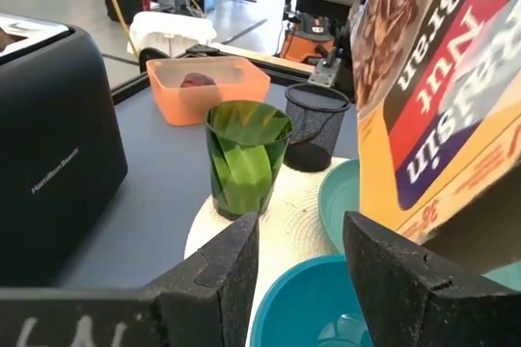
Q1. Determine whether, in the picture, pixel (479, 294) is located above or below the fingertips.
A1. below

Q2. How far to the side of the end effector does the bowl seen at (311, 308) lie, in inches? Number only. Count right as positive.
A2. +0.8

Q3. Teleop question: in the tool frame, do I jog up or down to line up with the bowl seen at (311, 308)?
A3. down

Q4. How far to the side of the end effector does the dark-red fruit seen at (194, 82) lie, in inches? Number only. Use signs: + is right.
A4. -5.5

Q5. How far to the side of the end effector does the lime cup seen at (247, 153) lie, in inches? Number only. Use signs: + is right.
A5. -1.4

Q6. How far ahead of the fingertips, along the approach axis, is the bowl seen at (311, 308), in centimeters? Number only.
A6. 10.8

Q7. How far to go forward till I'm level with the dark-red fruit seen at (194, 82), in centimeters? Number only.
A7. 42.5

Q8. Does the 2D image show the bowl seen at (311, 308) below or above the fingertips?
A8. below

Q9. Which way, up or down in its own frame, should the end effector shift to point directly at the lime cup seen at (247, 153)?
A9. down

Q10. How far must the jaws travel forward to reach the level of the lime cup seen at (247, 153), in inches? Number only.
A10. 7.4

